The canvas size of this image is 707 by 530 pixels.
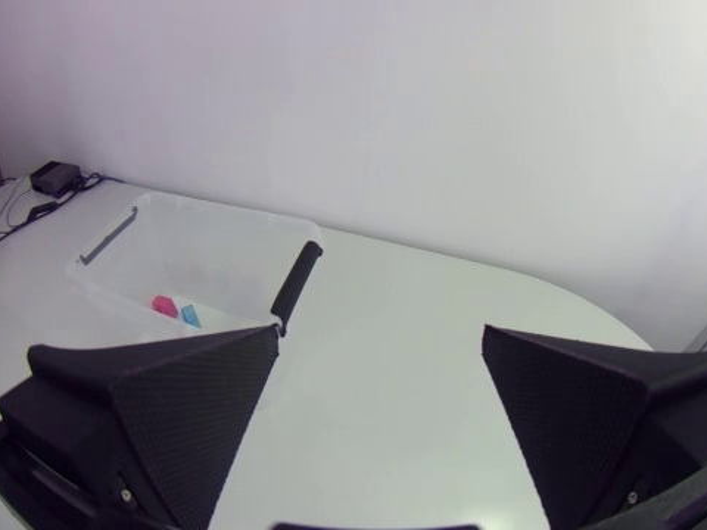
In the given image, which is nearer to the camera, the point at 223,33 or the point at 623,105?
the point at 623,105

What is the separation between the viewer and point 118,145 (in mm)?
714

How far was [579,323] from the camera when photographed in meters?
0.524

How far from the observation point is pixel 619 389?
0.151ft

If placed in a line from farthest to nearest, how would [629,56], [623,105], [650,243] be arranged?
[650,243], [623,105], [629,56]

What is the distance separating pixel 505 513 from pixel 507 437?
0.107 m

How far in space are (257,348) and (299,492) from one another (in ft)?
1.005

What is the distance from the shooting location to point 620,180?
45.8 centimetres

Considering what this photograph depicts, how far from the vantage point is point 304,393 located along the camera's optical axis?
16.04 inches

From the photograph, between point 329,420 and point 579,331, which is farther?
point 579,331

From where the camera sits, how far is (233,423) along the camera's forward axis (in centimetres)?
8.6

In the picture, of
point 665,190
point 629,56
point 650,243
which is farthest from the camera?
point 650,243

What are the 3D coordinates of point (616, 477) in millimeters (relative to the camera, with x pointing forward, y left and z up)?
(41, -51, -44)

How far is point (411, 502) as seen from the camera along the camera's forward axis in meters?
0.304

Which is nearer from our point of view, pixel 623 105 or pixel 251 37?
pixel 623 105

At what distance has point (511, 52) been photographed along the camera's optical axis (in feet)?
1.302

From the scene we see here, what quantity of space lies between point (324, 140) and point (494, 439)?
1.819 ft

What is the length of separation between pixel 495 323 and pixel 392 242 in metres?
0.270

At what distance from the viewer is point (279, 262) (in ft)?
1.380

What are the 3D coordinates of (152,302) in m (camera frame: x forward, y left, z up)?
(0.448, 0.310, -0.061)

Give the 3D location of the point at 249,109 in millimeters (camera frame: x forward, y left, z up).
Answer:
(576, 206, 295)

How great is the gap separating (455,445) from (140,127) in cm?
91.6

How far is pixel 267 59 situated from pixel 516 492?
30.02 inches
